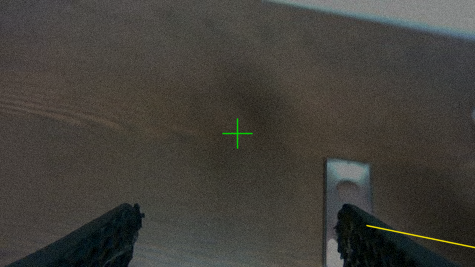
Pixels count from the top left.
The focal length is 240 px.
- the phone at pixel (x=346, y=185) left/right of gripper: right
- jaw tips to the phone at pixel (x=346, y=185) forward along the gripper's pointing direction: 0.254 metres
